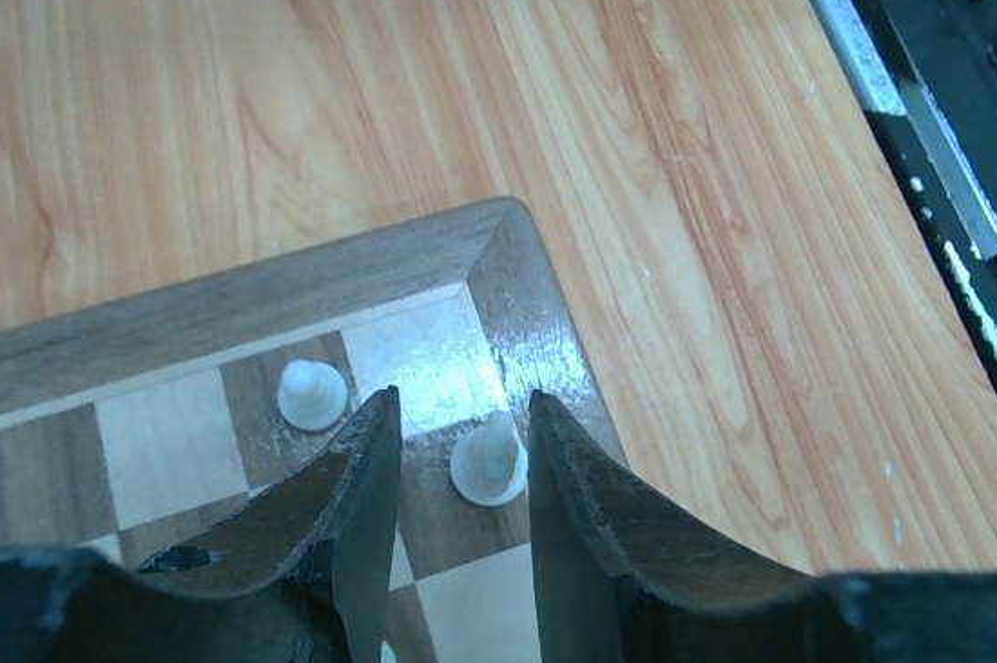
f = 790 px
How far in front of the tool tip does the white pawn at column 488, row 462 sit along the tool axis, ignoring sideways offset? No need to be exact.
=> 7 mm
